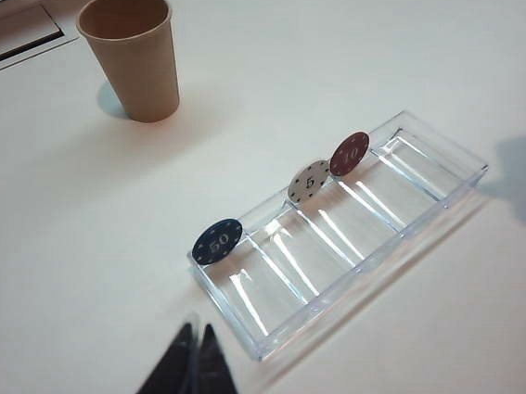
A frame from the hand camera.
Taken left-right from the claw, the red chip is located 9.1 centimetres to the right.
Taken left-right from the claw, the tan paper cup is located 9.0 centimetres to the left.
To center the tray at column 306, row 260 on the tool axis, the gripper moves 5.5 centimetres to the right and 11.3 centimetres down.
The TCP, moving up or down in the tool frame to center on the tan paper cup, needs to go 1.4 centimetres up.
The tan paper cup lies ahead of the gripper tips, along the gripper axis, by 31.4 centimetres.
